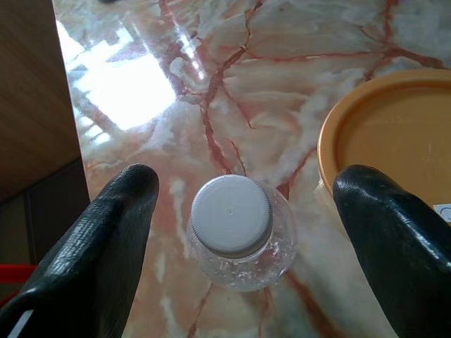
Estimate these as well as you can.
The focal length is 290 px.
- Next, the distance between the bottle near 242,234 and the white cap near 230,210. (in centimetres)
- About 0.9 centimetres.
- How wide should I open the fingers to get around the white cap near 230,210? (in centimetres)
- 2.7 centimetres or so.
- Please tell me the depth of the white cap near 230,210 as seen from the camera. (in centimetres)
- The depth is 9.7 centimetres.
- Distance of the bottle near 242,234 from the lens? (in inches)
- I'd estimate 3.6 inches.
